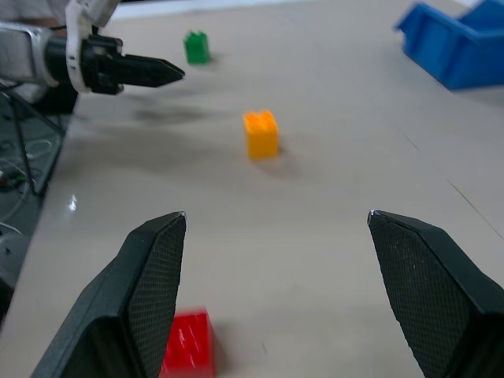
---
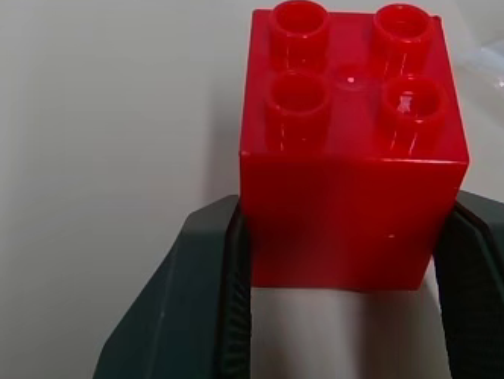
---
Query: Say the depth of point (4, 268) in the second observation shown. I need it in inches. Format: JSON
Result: {"result_in": 4.3}
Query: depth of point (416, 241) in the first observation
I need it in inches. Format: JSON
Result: {"result_in": 2.9}
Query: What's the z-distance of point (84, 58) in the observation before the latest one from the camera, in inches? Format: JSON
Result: {"result_in": 11.9}
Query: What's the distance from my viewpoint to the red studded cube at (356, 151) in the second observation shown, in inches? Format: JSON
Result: {"result_in": 3.0}
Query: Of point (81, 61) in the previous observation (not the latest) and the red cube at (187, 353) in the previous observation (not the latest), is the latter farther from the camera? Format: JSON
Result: {"result": false}
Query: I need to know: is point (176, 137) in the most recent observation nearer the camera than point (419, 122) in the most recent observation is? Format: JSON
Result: {"result": false}
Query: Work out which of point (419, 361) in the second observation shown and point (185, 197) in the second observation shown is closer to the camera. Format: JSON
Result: {"result": "point (419, 361) in the second observation shown"}
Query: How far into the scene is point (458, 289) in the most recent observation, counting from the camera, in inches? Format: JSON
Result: {"result_in": 3.2}
